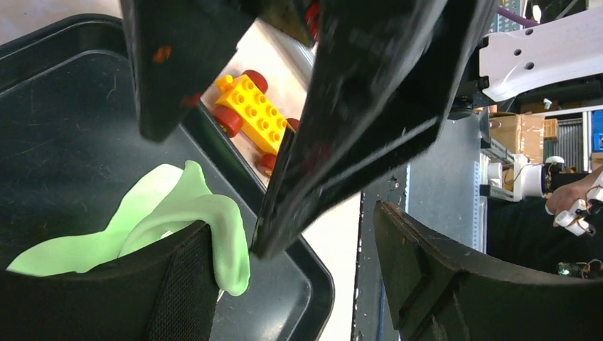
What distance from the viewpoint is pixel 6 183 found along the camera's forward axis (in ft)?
0.58

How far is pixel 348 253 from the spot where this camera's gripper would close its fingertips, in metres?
0.28

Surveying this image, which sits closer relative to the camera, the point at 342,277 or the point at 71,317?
the point at 71,317

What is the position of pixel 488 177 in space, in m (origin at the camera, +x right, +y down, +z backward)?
(0.498, 0.020, -0.837)

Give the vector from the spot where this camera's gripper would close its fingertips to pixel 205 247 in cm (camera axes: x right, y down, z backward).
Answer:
(-3.5, 0.7, 4.4)

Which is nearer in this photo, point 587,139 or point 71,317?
point 71,317

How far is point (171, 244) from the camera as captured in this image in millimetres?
92

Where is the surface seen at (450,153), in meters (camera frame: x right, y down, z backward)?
(0.307, -0.036, -0.654)

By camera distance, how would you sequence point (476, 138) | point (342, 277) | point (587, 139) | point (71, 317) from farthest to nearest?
point (587, 139) > point (476, 138) > point (342, 277) > point (71, 317)

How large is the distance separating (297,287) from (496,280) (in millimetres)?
302

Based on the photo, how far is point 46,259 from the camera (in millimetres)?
187

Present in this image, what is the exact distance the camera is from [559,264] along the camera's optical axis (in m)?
0.79

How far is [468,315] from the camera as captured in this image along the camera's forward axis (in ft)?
0.21

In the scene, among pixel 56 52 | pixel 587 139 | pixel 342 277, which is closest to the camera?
pixel 56 52

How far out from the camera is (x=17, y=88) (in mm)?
180

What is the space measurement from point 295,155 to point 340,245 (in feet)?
1.08

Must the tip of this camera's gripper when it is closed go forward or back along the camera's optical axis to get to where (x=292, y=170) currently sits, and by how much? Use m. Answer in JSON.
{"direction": "back", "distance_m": 0.061}

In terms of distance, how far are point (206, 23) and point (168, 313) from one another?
0.370 ft

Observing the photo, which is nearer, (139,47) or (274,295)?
(139,47)

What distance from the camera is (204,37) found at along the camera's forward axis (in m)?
0.13

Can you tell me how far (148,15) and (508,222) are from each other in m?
1.04

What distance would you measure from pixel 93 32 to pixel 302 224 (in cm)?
19.2

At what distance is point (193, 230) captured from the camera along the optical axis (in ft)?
0.34

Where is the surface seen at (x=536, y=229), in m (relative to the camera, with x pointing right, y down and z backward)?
(0.644, 0.164, -0.851)

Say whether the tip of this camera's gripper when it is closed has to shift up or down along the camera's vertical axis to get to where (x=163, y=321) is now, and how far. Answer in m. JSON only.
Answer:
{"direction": "down", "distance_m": 0.018}

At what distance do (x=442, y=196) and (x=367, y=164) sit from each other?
567 millimetres

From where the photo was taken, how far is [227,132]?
26.3 centimetres
